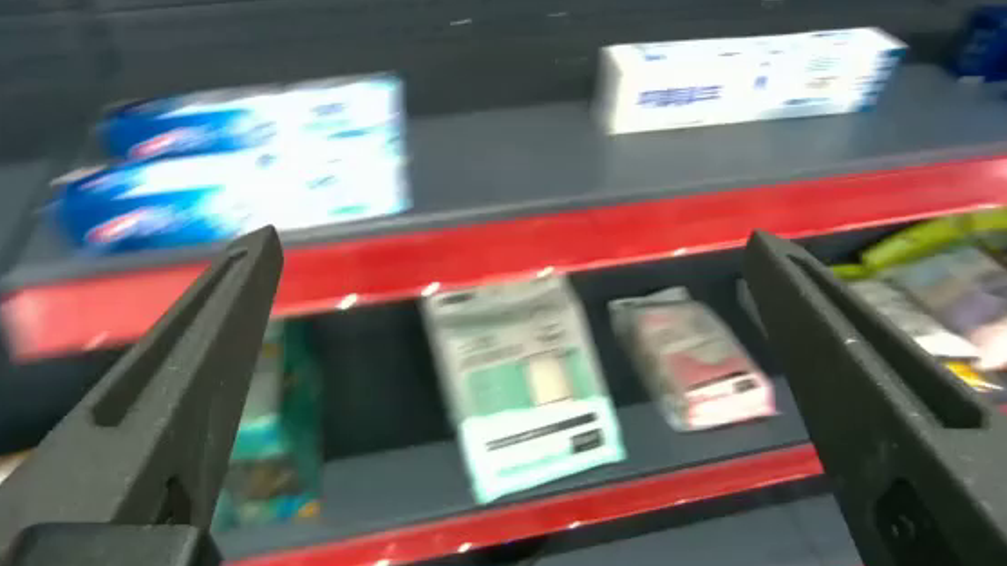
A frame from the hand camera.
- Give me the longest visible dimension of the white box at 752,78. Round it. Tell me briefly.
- Tip to tip, the white box at 752,78 measures about 9 inches.
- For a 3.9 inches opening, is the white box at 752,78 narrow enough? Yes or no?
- yes
